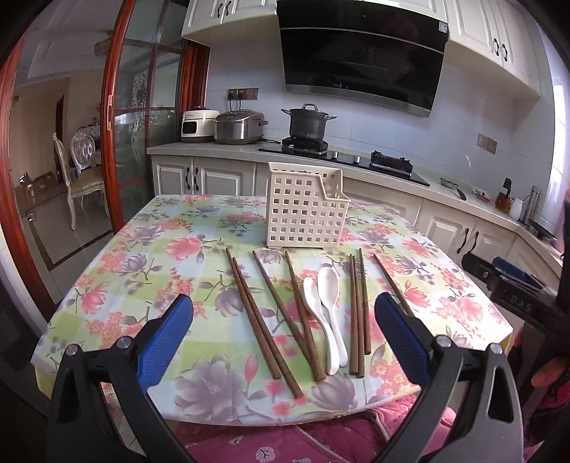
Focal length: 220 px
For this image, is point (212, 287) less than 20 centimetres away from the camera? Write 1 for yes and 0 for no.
0

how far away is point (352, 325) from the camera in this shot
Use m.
0.263

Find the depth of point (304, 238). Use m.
0.413

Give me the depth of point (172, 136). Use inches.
59.0

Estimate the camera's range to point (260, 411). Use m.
0.160

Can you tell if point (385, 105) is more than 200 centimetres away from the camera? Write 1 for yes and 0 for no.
0

